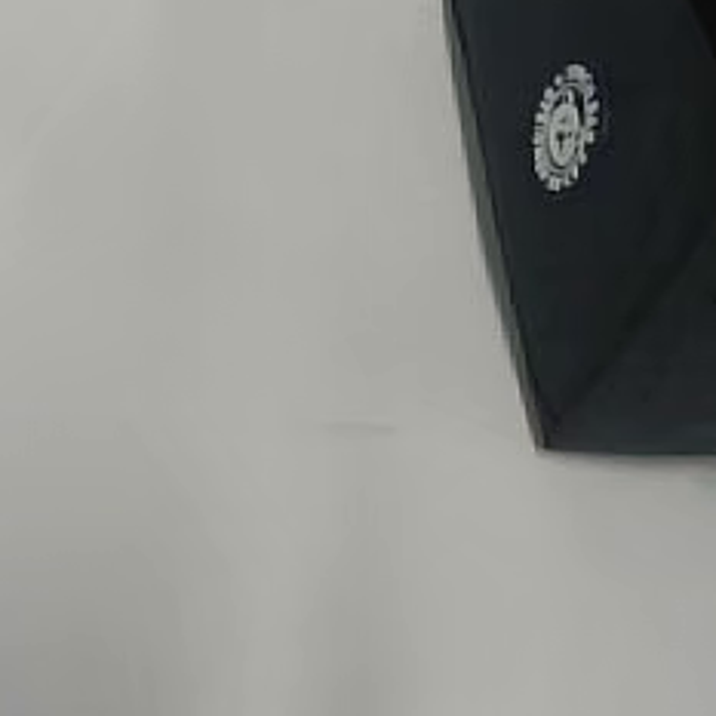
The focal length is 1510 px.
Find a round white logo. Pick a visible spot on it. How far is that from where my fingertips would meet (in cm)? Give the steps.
Where the fingertips would meet: pixel (348, 702), depth ≈ 12.0 cm
Round white logo: pixel (570, 109), depth ≈ 40.7 cm
Ahead = object depth - fingertip depth = 40.7 - 12.0 = 28.7 cm
Right of the fingertips ≈ 6.5 cm
Down from the fingertips ≈ -8.4 cm
Distance = sqrt(ahead^2 + right^2 + down^2) = sqrt(28.7^2 + 6.5^2 + (-8.4)^2) = 30.6 cm
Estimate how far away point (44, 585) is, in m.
0.40
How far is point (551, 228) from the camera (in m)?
0.41
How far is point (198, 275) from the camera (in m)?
0.46
